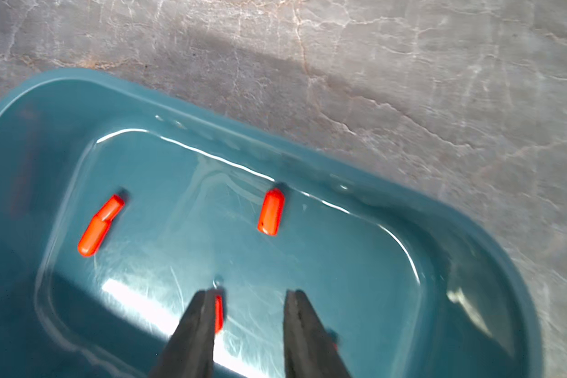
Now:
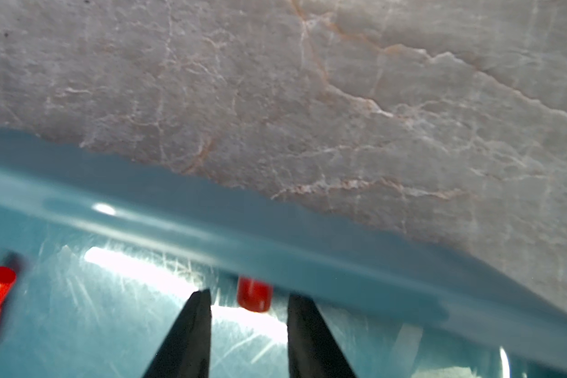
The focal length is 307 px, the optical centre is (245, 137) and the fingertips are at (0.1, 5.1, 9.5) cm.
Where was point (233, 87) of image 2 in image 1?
[267, 108]
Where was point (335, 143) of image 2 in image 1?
[322, 146]
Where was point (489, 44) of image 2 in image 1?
[409, 101]
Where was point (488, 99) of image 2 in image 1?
[408, 131]
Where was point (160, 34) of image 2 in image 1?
[231, 76]
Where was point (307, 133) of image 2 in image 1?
[306, 139]
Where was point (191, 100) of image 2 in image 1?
[243, 113]
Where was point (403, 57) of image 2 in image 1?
[362, 103]
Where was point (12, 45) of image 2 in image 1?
[148, 72]
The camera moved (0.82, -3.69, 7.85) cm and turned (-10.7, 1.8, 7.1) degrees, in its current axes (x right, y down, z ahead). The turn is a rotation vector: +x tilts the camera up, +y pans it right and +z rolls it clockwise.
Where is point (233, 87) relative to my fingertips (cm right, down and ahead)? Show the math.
Match in image 1: (267, 108)
Lens distortion: small
With the camera's turn undone = (267, 108) rotated by (10.7, -1.8, -7.1) degrees = (250, 47)
Shift in y = 47 - 87 = -40 px
Pixels from centre = 47 - 137 = -90 px
Depth = (focal length * move down - pixels from centre * move ahead) / shift = (307 * (-3.69) - (-90) * 7.85) / (-40) = (-1132.83 - (-706.5)) / (-40) = -426.33 / (-40) = 10.7 cm
Right of the camera = (x - centre x) * depth / focal length = (233 - 245) * 10.7 / 307 = -0.4 cm
Down from the camera = (y - centre y) * depth / focal length = (87 - 137) * 10.7 / 307 = -1.7 cm
From the fingertips = (right, down, depth) - fingertips = (-0.4, -1.7, 10.7) - (0.1, 5.1, 9.5) = (-0.5, -6.8, 1.2) cm
If I closed now, would that point be between the fingertips? no
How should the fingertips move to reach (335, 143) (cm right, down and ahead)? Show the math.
Match in image 1: (322, 146)
Lens distortion: small
With the camera's turn undone = (322, 146) rotated by (10.7, -1.8, -7.1) degrees = (310, 79)
Shift in y = 79 - 143 = -64 px
Pixels from centre = 79 - 137 = -58 px
Depth = (focal length * move down - pixels from centre * move ahead) / shift = (307 * (-3.69) - (-58) * 7.85) / (-64) = (-1132.83 - (-455.3)) / (-64) = -677.53 / (-64) = 10.6 cm
Right of the camera = (x - centre x) * depth / focal length = (335 - 245) * 10.6 / 307 = 3.1 cm
Down from the camera = (y - centre y) * depth / focal length = (143 - 137) * 10.6 / 307 = 0.2 cm
From the fingertips = (right, down, depth) - fingertips = (3.1, 0.2, 10.6) - (0.1, 5.1, 9.5) = (3.0, -4.9, 1.1) cm
If I closed now, would that point be between the fingertips? no
